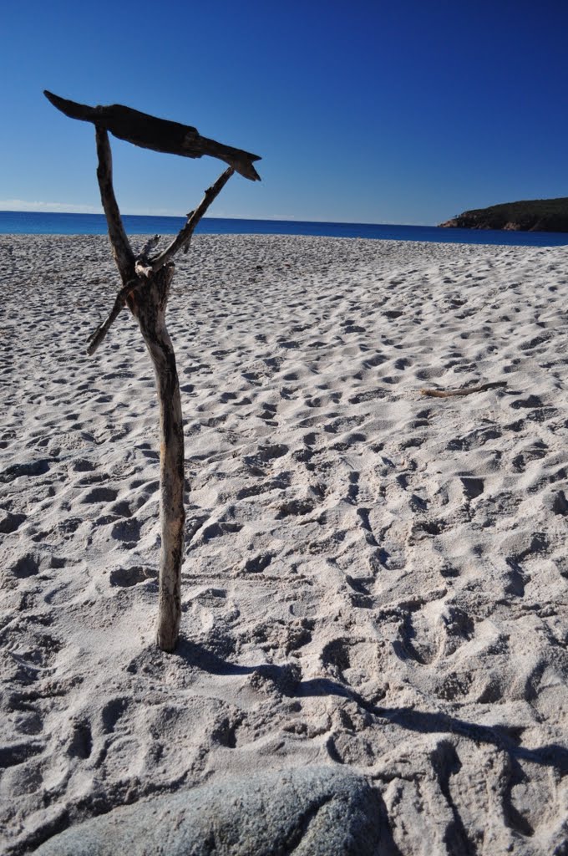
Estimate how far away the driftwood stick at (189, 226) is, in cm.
212.5
